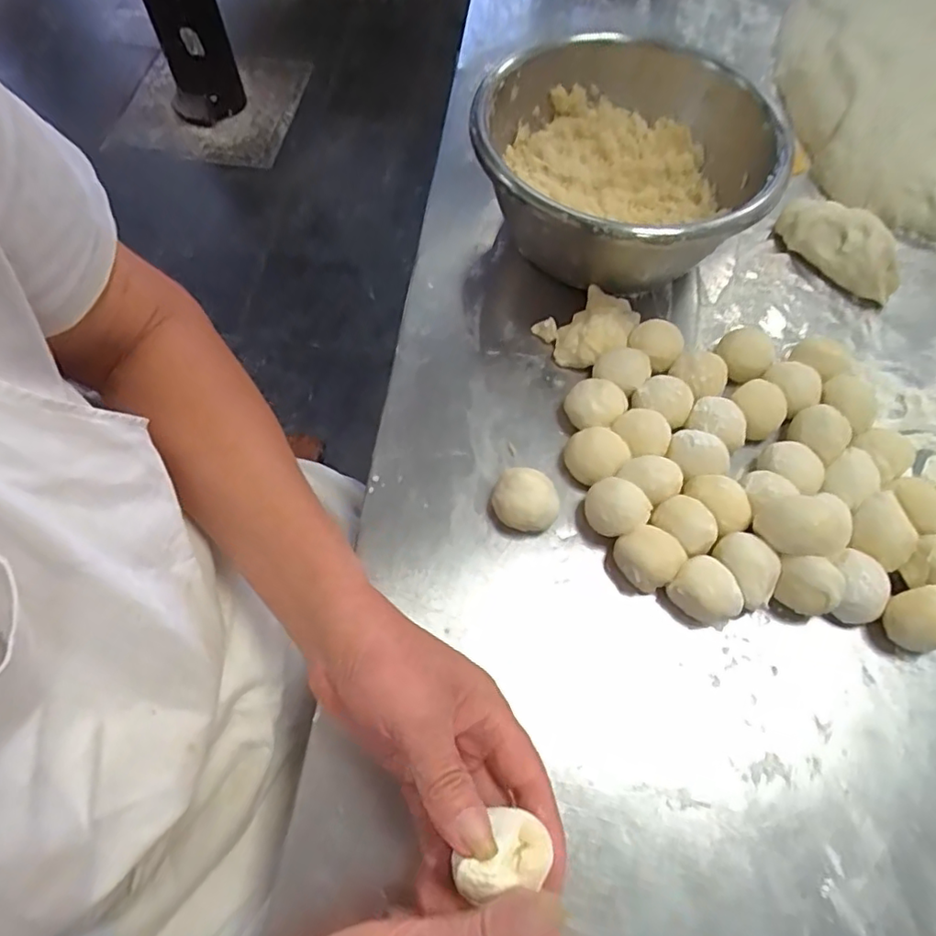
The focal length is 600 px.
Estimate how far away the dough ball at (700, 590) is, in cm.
38.7
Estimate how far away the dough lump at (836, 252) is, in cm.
52.2
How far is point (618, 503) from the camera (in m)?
0.394
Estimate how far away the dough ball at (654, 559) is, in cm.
40.6
